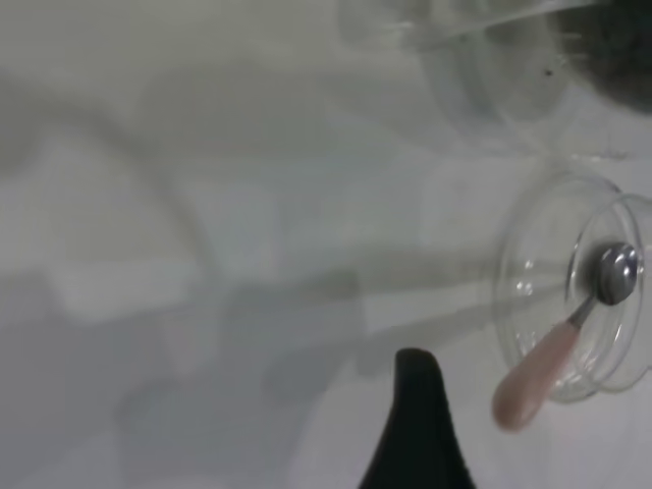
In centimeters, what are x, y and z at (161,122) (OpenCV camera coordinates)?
(-4.2, -3.2, 15.5)

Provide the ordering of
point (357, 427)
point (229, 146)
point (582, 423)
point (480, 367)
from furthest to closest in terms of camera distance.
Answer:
point (582, 423)
point (480, 367)
point (357, 427)
point (229, 146)

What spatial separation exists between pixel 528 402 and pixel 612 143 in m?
0.157

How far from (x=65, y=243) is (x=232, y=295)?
4.5cm

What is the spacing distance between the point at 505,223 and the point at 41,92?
16.3 centimetres

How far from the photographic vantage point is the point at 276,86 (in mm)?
175

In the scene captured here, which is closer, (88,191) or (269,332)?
(88,191)

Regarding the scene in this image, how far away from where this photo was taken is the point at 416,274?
0.209 m

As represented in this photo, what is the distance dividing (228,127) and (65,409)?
0.080 meters

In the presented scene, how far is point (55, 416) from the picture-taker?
14.3 cm

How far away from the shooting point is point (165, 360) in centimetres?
15.8

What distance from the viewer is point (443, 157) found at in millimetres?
215

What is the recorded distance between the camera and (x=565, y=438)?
263mm

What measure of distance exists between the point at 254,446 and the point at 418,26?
141 millimetres

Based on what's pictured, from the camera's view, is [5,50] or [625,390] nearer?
[5,50]

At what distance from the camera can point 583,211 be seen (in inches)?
10.39

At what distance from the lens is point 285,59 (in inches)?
6.92

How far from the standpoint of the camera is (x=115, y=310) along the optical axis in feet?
0.493

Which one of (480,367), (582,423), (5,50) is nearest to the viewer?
(5,50)

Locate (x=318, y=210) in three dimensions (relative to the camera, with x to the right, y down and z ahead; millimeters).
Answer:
(-4, -12, 185)

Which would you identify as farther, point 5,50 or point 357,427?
point 357,427

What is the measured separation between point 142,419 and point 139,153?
0.214 ft

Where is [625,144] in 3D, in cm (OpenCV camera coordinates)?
(13.0, -4.8, 28.0)
